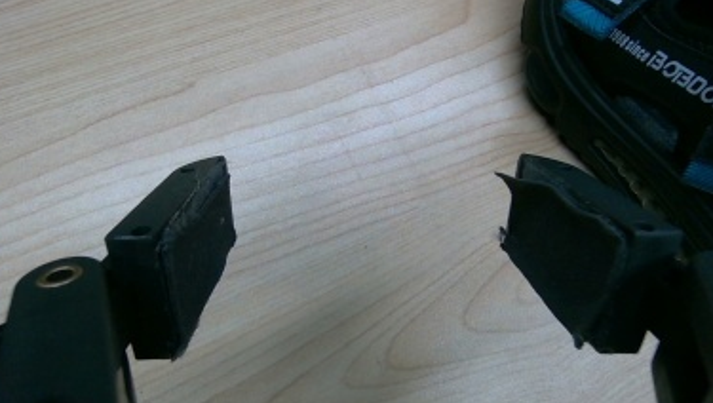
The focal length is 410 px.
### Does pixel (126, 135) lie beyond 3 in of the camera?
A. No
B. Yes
B

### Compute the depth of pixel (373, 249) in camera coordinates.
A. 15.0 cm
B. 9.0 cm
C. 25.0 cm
A

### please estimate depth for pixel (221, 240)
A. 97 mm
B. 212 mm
A

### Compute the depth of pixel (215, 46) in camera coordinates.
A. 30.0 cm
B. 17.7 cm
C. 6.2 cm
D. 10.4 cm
B

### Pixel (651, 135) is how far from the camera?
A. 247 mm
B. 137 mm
B

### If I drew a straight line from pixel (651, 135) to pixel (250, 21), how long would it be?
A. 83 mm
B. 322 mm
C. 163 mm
C

